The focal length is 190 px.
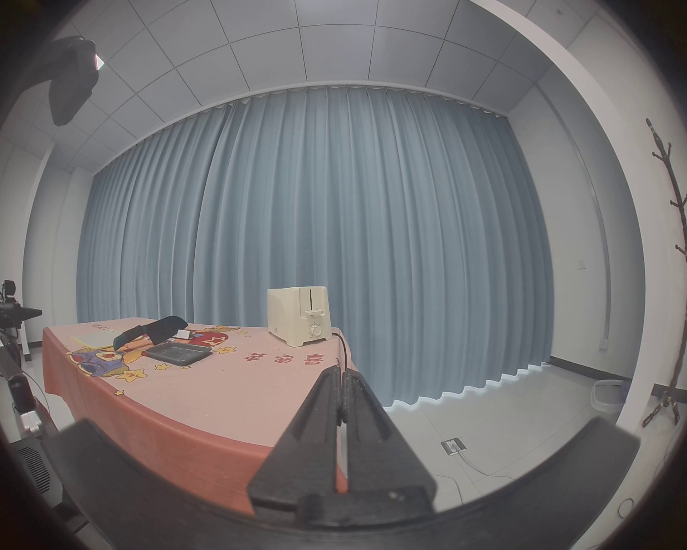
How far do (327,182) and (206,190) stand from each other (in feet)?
3.298

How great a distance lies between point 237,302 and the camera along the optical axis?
4.073ft

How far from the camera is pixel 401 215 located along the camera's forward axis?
128.1cm

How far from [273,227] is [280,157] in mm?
603

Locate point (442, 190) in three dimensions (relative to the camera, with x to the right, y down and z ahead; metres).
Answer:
(0.799, -0.668, 1.291)

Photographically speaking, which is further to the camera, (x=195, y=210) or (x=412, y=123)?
(x=412, y=123)

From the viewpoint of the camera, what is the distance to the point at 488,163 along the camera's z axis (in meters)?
1.310

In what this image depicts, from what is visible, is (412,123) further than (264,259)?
Yes

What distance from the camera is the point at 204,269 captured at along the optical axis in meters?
1.205

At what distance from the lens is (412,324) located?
120.3cm

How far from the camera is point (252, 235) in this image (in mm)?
1238

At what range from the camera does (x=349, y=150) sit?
130.1 cm

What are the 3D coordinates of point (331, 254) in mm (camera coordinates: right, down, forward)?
(-68, -133, 1230)

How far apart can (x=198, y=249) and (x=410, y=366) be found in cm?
179.6

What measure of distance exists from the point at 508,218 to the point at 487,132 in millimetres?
1010

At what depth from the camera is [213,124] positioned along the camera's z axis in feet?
4.361

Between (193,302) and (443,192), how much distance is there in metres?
2.127

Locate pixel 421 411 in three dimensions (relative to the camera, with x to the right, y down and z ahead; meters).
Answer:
(0.568, 0.982, 1.089)

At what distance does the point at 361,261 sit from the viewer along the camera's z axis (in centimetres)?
123.6

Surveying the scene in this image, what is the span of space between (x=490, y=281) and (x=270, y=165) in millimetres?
1963

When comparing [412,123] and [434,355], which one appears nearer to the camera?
[434,355]
